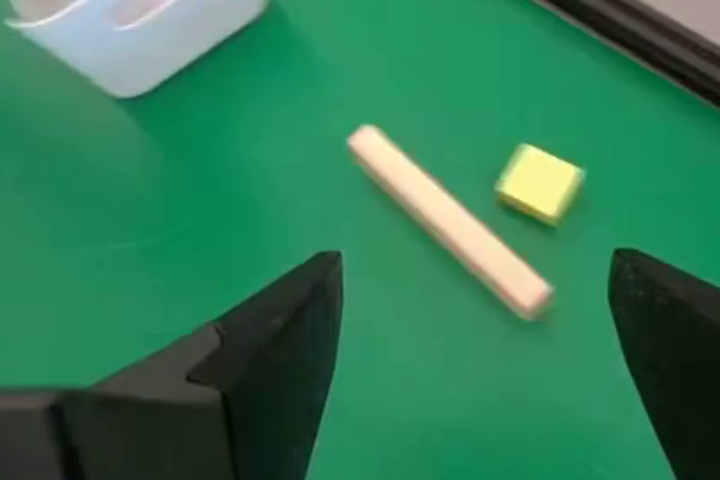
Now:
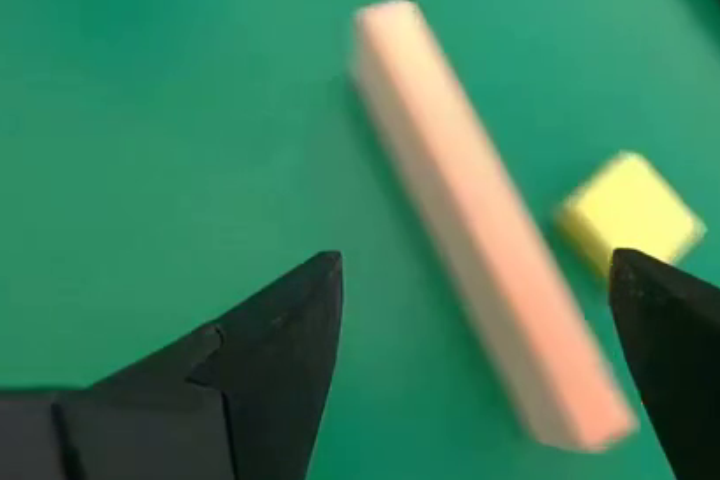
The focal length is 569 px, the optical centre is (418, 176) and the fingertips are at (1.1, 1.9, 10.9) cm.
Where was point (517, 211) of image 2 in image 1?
[462, 210]
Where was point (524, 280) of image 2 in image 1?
[473, 240]
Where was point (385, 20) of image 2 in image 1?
[357, 138]
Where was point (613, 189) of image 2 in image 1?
[517, 169]
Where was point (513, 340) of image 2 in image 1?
[478, 269]
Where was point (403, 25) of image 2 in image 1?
[366, 137]
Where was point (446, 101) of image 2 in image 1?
[399, 164]
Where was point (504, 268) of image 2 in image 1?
[456, 234]
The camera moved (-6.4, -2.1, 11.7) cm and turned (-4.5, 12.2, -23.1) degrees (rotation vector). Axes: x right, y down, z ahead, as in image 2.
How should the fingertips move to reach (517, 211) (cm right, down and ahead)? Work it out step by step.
Same point in image 1: (462, 210)
Lens distortion: small
Corrected for the turn = (462, 210) rotated by (4.5, -12.2, 23.1) degrees = (335, 157)
Parallax in x = 335 − 517 = -182 px
Pixels from centre = 335 − 418 = -83 px
Depth = (focal length × move right − pixels from centre × move ahead) / parallax = (569 × (-6.4) − (-83) × 11.7) / (-182) = (-3641.6 − (-971.1)) / (-182) = -2670.5 / (-182) = 14.7 cm
Right of the camera = (x − centre x) × depth / focal length = (517 − 418) × 14.7 / 569 = 2.6 cm
Down from the camera = (y − centre y) × depth / focal length = (211 − 176) × 14.7 / 569 = 0.9 cm
Offset = (right, down, depth) − fingertips = (2.6, 0.9, 14.7) − (1.1, 1.9, 10.9) = (1.5, -1.0, 3.8) cm
Between the fingers? no
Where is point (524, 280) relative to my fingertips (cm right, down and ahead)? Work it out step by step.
Same point in image 1: (473, 240)
Lens distortion: small
Corrected for the turn = (473, 240) rotated by (4.5, -12.2, 23.1) degrees = (334, 189)
Parallax in x = 334 − 524 = -190 px
Pixels from centre = 334 − 418 = -84 px
Depth = (focal length × move right − pixels from centre × move ahead) / parallax = (569 × (-6.4) − (-84) × 11.7) / (-190) = (-3641.6 − (-982.8)) / (-190) = -2658.8 / (-190) = 14.0 cm
Right of the camera = (x − centre x) × depth / focal length = (524 − 418) × 14.0 / 569 = 2.6 cm
Down from the camera = (y − centre y) × depth / focal length = (280 − 176) × 14.0 / 569 = 2.6 cm
Offset = (right, down, depth) − fingertips = (2.6, 2.6, 14.0) − (1.1, 1.9, 10.9) = (1.5, 0.7, 3.1) cm
Between the fingers? no
